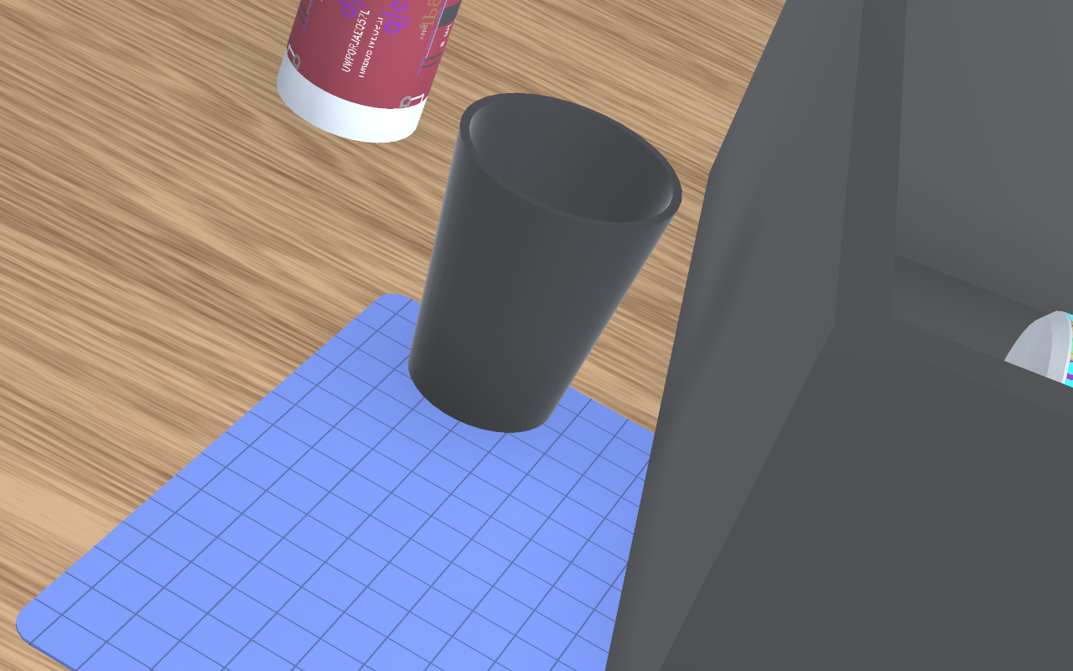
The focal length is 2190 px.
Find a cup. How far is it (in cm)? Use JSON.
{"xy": [531, 257], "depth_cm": 64.0}
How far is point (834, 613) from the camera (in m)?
0.50
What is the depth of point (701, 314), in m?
0.71
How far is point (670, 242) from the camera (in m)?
0.82
